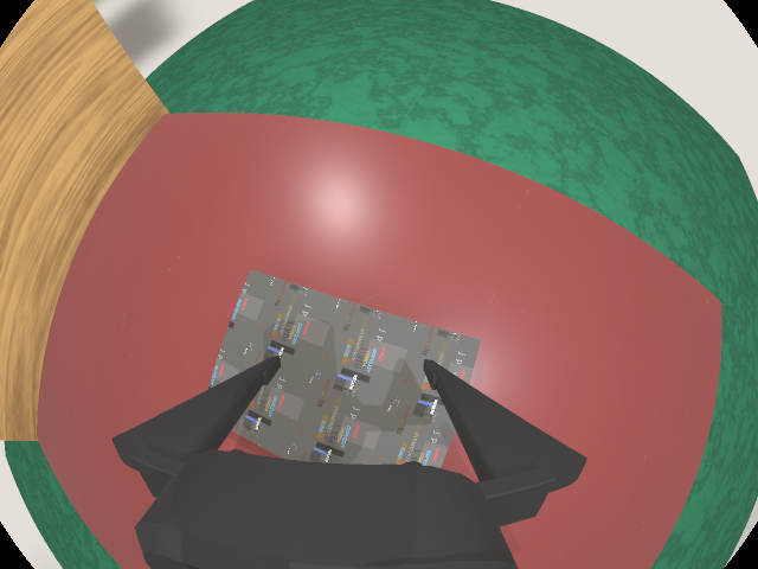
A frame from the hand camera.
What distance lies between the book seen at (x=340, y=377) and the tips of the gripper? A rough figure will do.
The fingertips are 58 millimetres from the book seen at (x=340, y=377).
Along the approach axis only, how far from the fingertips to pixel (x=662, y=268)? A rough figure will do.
73 millimetres ahead.
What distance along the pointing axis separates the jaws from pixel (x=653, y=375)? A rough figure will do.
I'd say 26 millimetres.
